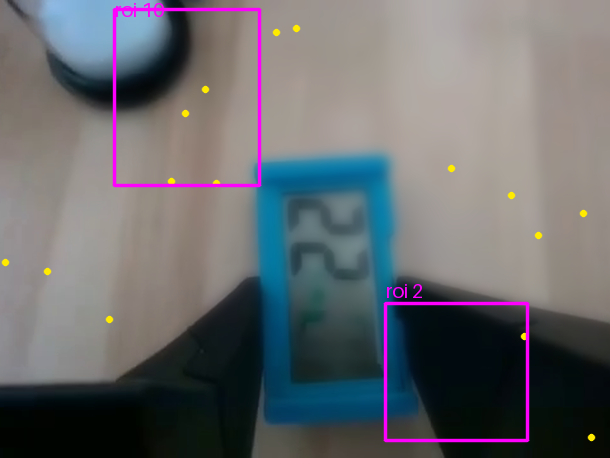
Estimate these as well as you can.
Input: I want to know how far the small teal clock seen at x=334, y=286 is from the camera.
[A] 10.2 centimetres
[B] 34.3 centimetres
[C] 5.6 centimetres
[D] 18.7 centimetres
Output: [A] 10.2 centimetres
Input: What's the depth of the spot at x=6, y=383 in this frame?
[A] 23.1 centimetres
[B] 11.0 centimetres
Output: [B] 11.0 centimetres
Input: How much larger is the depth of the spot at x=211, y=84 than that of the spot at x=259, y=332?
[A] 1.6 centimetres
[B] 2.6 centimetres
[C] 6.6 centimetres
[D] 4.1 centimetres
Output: [D] 4.1 centimetres
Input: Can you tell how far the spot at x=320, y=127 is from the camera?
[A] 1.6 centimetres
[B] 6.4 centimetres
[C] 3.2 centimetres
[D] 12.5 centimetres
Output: [D] 12.5 centimetres
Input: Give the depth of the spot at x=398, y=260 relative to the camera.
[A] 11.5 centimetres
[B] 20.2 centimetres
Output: [A] 11.5 centimetres
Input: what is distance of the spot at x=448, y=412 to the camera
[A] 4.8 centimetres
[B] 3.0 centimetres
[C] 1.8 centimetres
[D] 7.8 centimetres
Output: [D] 7.8 centimetres
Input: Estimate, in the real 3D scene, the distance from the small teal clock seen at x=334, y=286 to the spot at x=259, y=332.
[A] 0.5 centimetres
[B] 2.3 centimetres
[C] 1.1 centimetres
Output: [B] 2.3 centimetres
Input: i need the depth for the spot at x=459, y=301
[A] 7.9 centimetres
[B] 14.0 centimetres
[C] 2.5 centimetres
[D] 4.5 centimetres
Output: [A] 7.9 centimetres
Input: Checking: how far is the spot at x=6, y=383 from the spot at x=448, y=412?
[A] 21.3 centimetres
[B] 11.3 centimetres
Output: [B] 11.3 centimetres
